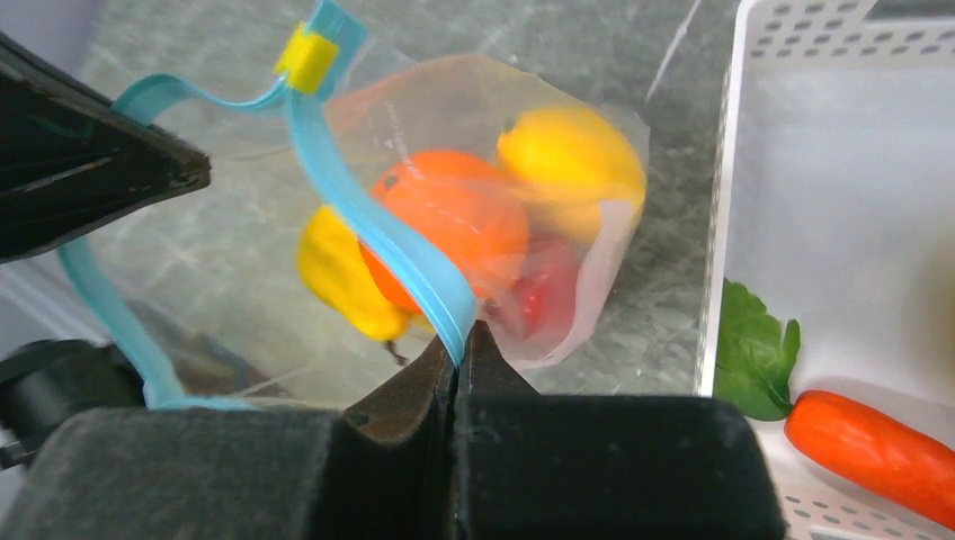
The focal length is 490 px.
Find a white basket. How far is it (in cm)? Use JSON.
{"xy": [833, 230], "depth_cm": 30.5}
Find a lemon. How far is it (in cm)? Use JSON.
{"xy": [578, 163], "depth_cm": 22.0}
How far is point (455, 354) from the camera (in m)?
0.11
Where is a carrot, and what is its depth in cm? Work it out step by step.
Pixel: (860, 443)
Endpoints: (864, 488), (897, 421)
Apparent size = sqrt((897 - 864)^2 + (488 - 421)^2) = 75 px
Actual size ≈ 4.0 cm
Depth = focal length * actual size / apparent size = 490 * 4.0 / 75 = 26.1 cm
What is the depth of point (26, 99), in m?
0.15
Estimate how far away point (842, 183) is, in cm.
30.4
